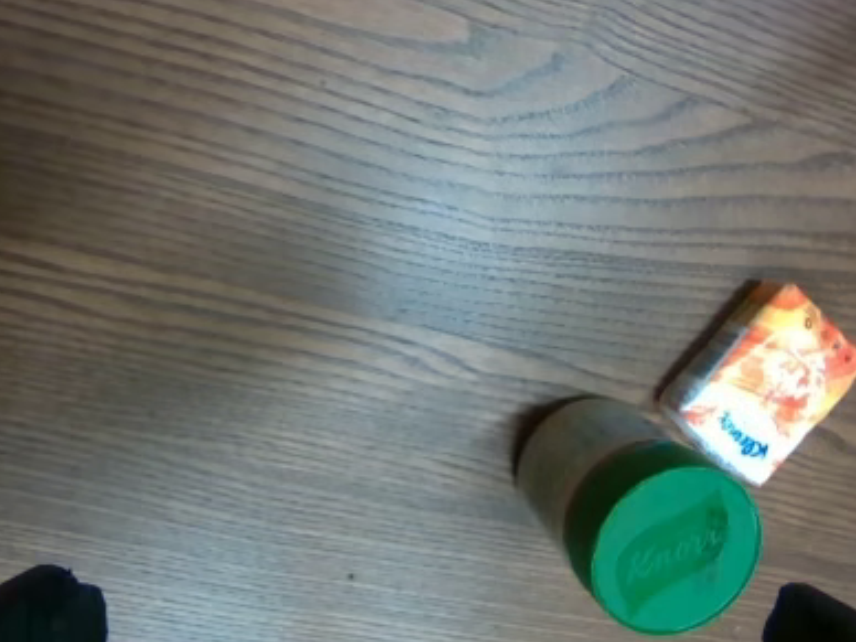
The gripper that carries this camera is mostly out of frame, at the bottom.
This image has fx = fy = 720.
<question>Tell me the along-axis distance from the gripper's tips to the orange plastic packet at (x=749, y=398). No need to be exact. Don't use digits.</question>
<answer>One hundred ninety-eight millimetres.</answer>
<question>What lateral offset do the fingertips have to make up to be aligned with the jar at (x=647, y=512)? No need to be exact. Don't use digits.</question>
<answer>Right seventy-six millimetres.</answer>
<question>Advance the TCP 290 millimetres along its approach direction: would it remain short of the jar at (x=647, y=512)?</question>
<answer>No.</answer>
<question>Relative to the hand, does the orange plastic packet at (x=749, y=398) fall on the left or right?</question>
<answer>Right.</answer>
